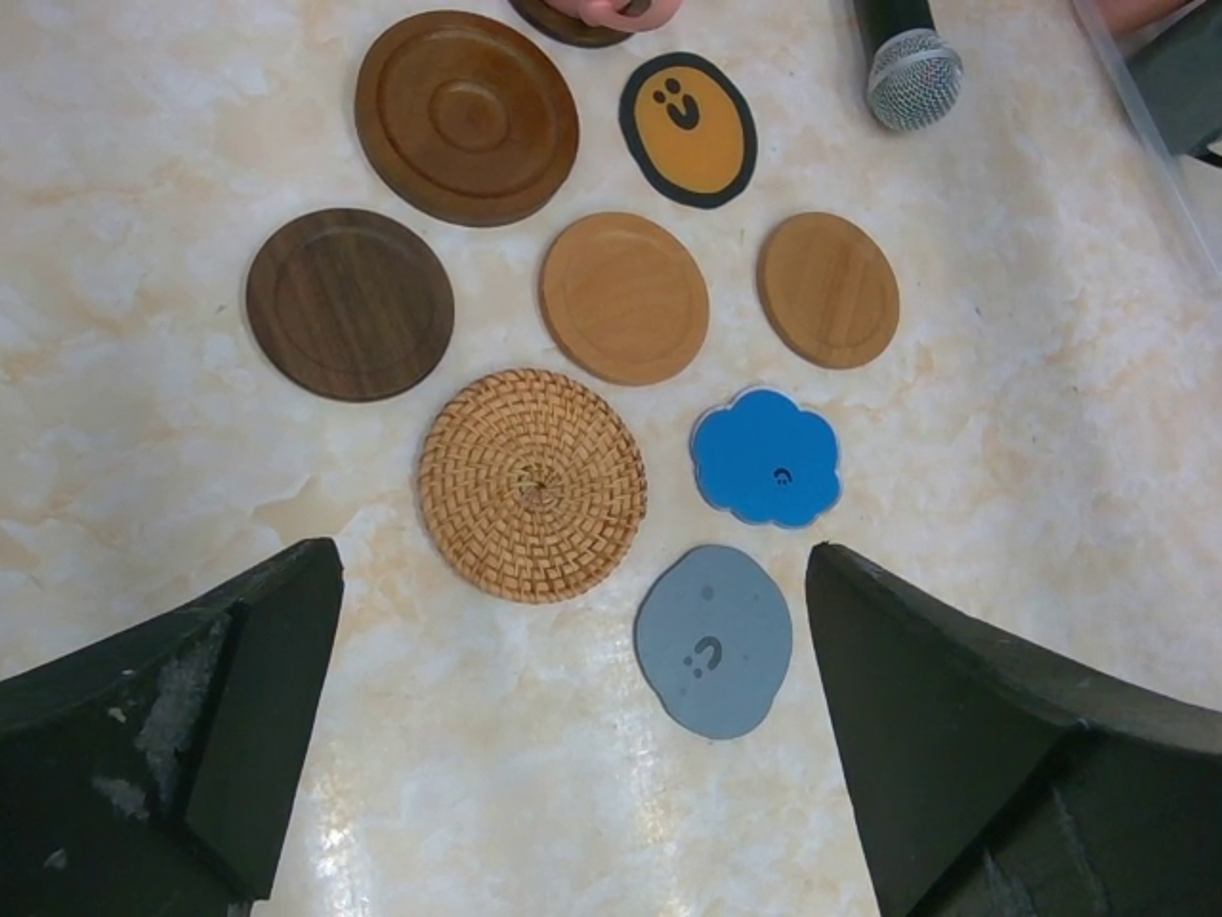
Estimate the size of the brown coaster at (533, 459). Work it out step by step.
Physical span ≈ 10.6 cm
Edge pixels: (448, 405), (612, 568)
Span in pixels = √((612 − 448)² + (568 − 405)²) = 231 px
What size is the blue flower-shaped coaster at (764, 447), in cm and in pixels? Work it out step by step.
Physical span ≈ 6.9 cm
Edge pixels: (766, 390), (766, 522)
Span in pixels = 522 − 390 = 132 px
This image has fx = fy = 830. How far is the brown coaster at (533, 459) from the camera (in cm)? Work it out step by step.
Depth = focal length × physical span / span in pixels = 830 × 10.6 / 231 = 38.1 cm
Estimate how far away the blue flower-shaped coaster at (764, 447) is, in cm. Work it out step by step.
Depth = focal length × physical span / span in pixels = 830 × 6.9 / 132 = 43.4 cm
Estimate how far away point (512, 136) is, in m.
0.406
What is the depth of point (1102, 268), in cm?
54.1
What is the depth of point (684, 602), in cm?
39.4
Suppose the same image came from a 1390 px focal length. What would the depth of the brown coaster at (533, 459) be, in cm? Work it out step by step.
Depth = focal length × physical span / span in pixels = 1390 × 10.6 / 231 = 63.8 cm
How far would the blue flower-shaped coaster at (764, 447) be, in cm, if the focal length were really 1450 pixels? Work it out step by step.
Depth = focal length × physical span / span in pixels = 1450 × 6.9 / 132 = 75.8 cm
